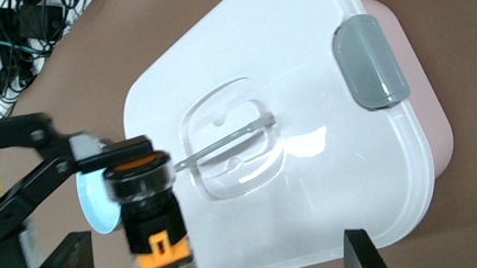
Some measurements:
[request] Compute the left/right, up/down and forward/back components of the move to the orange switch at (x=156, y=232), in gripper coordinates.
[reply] It's 3.5 cm to the left, 2.4 cm down and 5.4 cm forward in the gripper's frame.
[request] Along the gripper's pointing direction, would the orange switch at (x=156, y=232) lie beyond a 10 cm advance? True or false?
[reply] False
